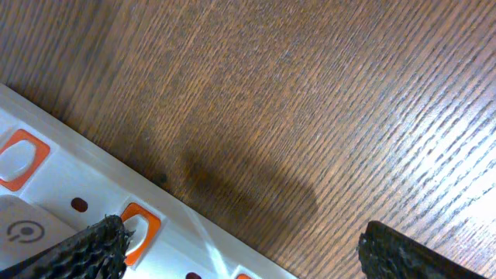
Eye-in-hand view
In the wrist camera view, aligning the jaws with the orange-rimmed switch at pixel x=133, y=210 takes a move of 0.046 m left and 0.002 m up.
Looking down the gripper's axis, the fingertips are behind the orange-rimmed switch at pixel x=133, y=210 by 0.009 m.
